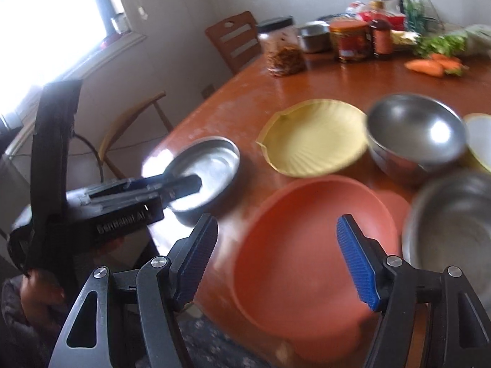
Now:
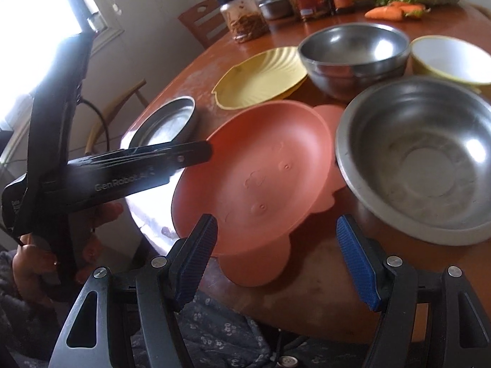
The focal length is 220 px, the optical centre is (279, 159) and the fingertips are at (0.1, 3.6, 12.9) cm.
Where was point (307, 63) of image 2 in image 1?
[373, 143]
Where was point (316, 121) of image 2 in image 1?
[379, 208]
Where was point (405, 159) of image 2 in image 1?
[447, 245]
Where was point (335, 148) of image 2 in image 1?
[400, 246]
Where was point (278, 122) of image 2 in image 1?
[338, 199]
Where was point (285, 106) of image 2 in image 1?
[347, 185]
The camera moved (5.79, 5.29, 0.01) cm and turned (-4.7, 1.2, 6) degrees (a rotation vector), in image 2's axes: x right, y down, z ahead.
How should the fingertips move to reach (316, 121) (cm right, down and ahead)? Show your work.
In image 1: (379, 208)
Lens distortion: too large to triangulate
Depth by eye ≈ 16.8 cm
Right of the camera = (x - centre x) × depth / focal length = (316 - 279) × 16.8 / 220 = 2.8 cm
Down from the camera = (y - centre y) × depth / focal length = (121 - 159) × 16.8 / 220 = -2.9 cm
From the fingertips = (right, down, depth) - fingertips = (2.8, -2.9, 16.8) - (0.1, 3.6, 12.9) = (2.7, -6.5, 3.9) cm
Would closing now pinch that exact spot? no
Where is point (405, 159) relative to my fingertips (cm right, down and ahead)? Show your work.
In image 1: (447, 245)
Lens distortion: too large to triangulate
Depth by eye ≈ 16.0 cm
Right of the camera ≈ 10.4 cm
Down from the camera ≈ 0.0 cm
From the fingertips = (right, down, depth) - fingertips = (10.4, 0.0, 16.0) - (0.1, 3.6, 12.9) = (10.3, -3.6, 3.1) cm
Would closing now pinch that exact spot? no
